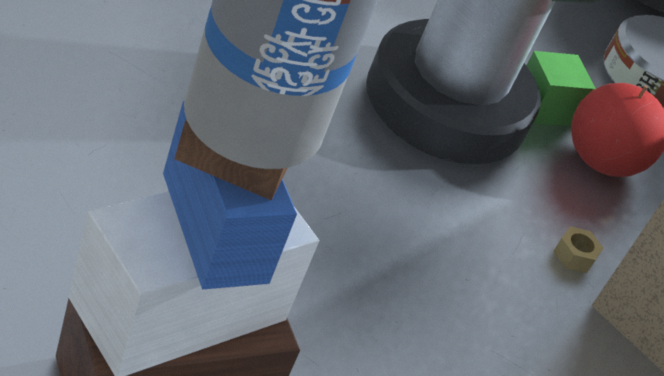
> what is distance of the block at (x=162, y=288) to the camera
53.0 centimeters
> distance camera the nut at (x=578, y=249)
81.3 centimeters
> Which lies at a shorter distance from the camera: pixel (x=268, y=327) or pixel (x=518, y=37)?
pixel (x=268, y=327)
